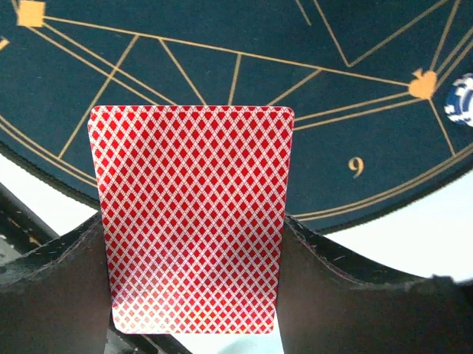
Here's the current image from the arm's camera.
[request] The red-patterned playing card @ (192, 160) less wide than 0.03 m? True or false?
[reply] false
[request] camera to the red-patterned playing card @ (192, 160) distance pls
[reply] 0.105 m
